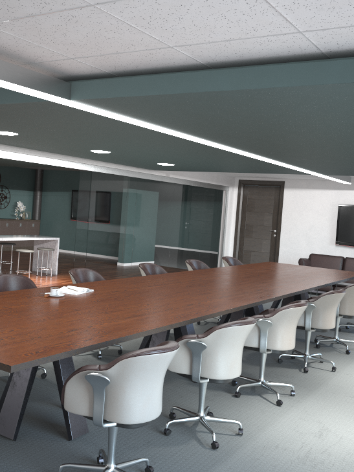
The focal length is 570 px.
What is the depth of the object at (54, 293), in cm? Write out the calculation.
Edges: (44, 293), (64, 295)
Real size ≈ 14.3 cm
Size in the image = √((64 − 44)² + (295 − 293)²) = 20 px
Distance from the camera = focal length × real size ÷ size in the image = 570 × 14.3 ÷ 20 = 407.6 cm
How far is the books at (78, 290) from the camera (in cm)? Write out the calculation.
Edges: (59, 289), (93, 291)
Real size ≈ 26.5 cm
Size in the image = √((93 − 59)² + (291 − 289)²) = 34 px
Distance from the camera = focal length × real size ÷ size in the image = 570 × 26.5 ÷ 34 = 444.3 cm
